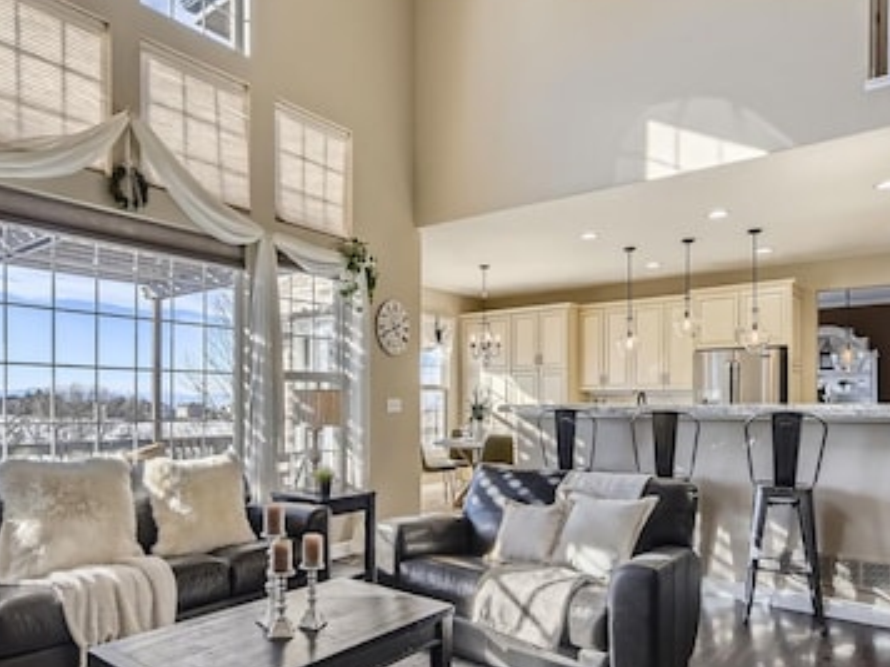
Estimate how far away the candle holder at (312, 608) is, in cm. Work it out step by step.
Edge pixels: (318, 568), (310, 635)
Physical size: about 22.7 cm
Size in the image = sqrt((318 - 310)^2 + (635 - 568)^2) = 67 px
Focal length: about 700 px
Depth = focal length * physical size / size in the image = 700 * 22.7 / 67 = 237.2 cm
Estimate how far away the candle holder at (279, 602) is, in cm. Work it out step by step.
Edge pixels: (271, 572), (280, 640)
Physical size: about 22.5 cm
Size in the image = sqrt((280 - 271)^2 + (640 - 572)^2) = 69 px
Depth = focal length * physical size / size in the image = 700 * 22.5 / 69 = 228.3 cm
